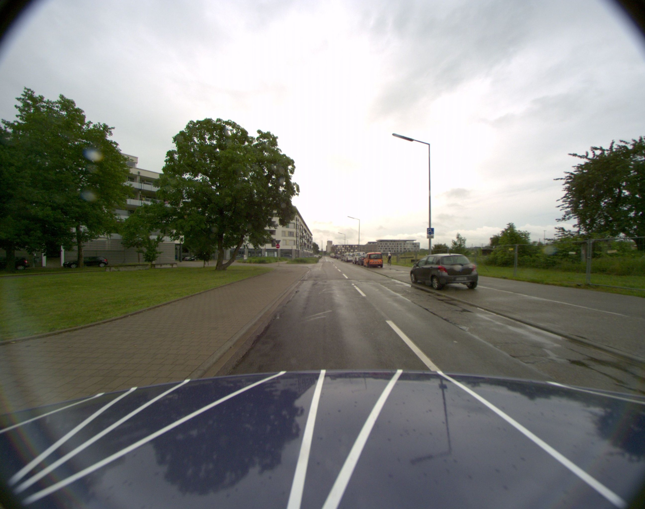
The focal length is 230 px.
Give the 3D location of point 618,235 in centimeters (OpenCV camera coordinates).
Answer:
(2518, -186, 1932)

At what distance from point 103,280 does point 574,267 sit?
97.9 ft

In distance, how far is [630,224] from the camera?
727 inches

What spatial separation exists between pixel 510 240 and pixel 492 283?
14.5 meters

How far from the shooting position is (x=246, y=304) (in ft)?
24.9

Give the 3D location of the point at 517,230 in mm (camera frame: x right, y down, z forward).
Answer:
(19565, -2681, 22836)

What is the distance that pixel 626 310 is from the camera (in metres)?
6.24

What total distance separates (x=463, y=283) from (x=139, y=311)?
11.1 meters

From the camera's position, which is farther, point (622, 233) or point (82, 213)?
point (622, 233)

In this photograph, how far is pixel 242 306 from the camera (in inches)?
281

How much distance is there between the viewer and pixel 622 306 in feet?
21.8

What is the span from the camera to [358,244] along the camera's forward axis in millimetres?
43702

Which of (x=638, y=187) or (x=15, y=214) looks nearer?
(x=15, y=214)

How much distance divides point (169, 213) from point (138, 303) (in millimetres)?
11102

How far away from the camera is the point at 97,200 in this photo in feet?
62.4

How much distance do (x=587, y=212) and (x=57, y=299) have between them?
36.1 meters

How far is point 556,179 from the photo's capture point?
74.4 feet

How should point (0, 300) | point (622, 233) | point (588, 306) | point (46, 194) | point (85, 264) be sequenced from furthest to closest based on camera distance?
1. point (85, 264)
2. point (622, 233)
3. point (46, 194)
4. point (0, 300)
5. point (588, 306)

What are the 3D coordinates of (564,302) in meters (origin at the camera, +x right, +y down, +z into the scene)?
(7.77, 1.46, 7.31)

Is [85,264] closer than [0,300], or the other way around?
[0,300]

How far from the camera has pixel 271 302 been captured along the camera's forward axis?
25.9 ft

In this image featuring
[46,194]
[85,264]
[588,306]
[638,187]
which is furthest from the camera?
[85,264]

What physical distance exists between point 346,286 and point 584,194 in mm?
25377
